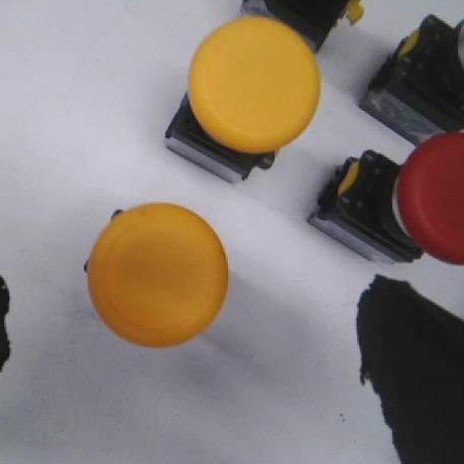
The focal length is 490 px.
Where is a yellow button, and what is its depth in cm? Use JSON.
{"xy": [157, 267], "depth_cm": 13.1}
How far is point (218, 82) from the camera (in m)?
0.138
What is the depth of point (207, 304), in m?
0.132
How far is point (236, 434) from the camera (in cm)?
20.3
